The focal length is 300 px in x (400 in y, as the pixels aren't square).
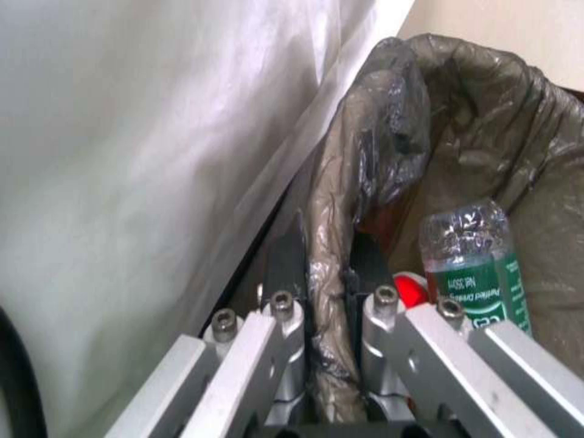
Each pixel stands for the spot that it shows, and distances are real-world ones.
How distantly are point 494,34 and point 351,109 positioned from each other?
0.443m

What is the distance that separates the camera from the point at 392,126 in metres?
0.136

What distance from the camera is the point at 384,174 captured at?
5.60 inches

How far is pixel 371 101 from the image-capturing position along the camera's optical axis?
12.7 centimetres

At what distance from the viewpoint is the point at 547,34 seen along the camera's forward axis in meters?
0.401

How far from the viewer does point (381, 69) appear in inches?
5.49

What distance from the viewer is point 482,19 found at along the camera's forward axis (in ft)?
1.403

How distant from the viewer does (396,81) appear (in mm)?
136

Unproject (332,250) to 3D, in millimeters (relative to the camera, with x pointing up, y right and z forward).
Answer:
(-8, 15, 108)

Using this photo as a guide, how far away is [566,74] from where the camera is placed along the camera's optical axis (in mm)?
411

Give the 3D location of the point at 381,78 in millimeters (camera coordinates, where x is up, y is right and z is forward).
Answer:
(48, 42, 135)

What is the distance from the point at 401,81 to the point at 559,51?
433 millimetres

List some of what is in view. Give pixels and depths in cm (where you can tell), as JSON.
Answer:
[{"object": "folded liner", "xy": [328, 262], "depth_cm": 10.6}, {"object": "bottle", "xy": [481, 268]}]
